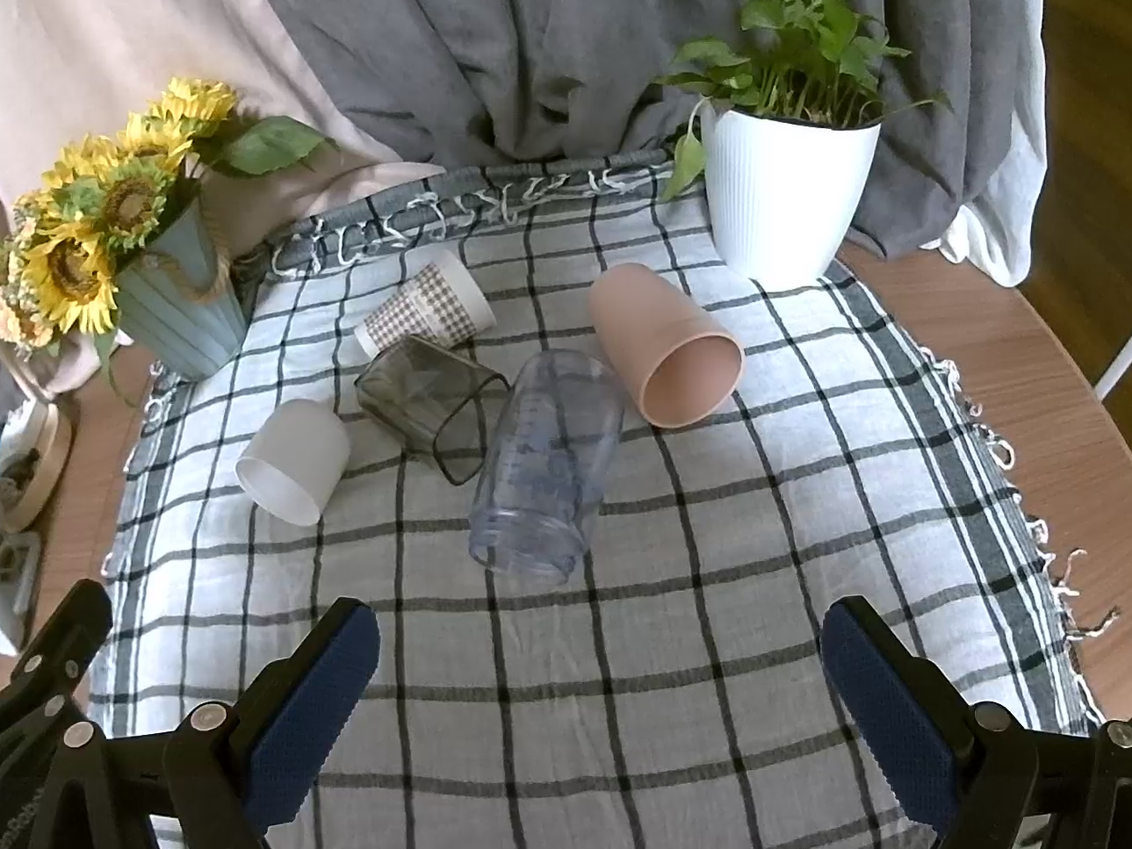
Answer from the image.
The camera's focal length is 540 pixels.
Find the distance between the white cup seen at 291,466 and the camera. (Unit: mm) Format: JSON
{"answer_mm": 292}

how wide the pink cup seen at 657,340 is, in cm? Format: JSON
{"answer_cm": 6.5}

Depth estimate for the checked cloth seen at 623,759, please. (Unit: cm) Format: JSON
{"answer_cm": 24.4}

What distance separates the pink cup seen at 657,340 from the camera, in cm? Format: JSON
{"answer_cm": 31.2}

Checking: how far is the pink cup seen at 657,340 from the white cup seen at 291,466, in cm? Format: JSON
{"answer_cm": 23.5}

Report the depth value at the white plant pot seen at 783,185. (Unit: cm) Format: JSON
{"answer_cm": 34.3}

